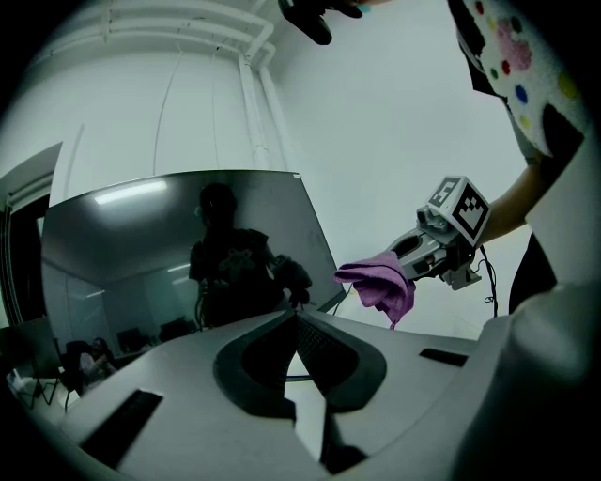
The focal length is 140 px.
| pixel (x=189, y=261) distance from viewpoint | 8 in. |
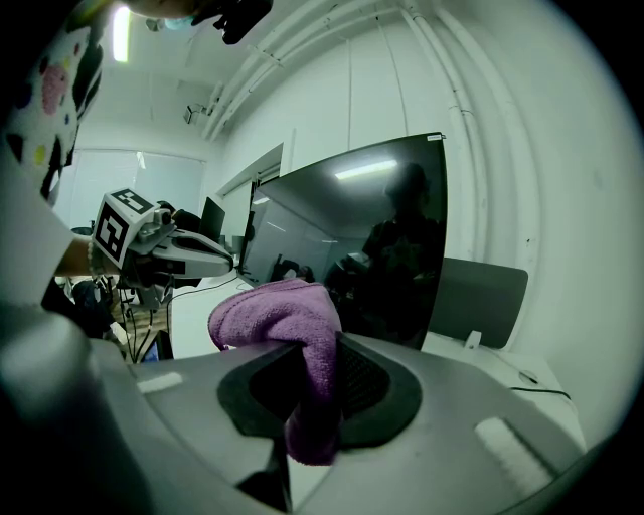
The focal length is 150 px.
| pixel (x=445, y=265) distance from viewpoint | 15 in. |
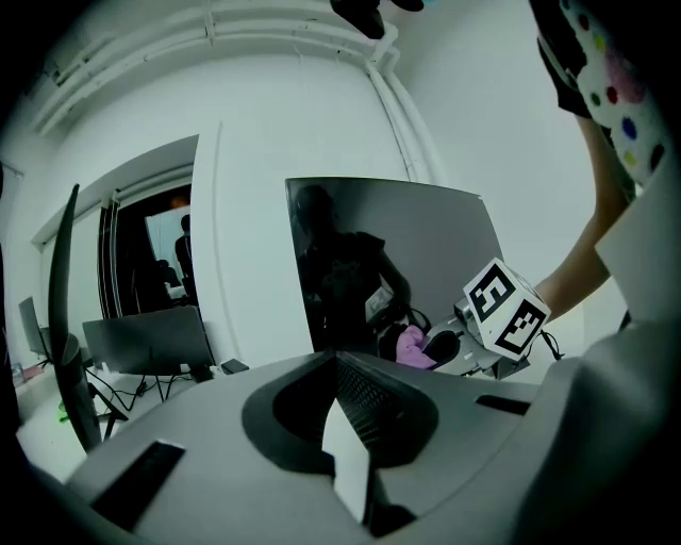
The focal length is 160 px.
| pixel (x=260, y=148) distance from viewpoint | 23 in. |
